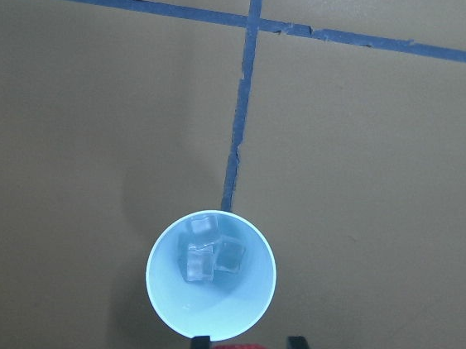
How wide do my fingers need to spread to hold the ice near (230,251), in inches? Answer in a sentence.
The span of the ice near (230,251) from edge to edge is 0.8 in.
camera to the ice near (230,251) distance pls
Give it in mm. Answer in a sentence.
The z-distance from the camera to the ice near (230,251) is 303 mm.
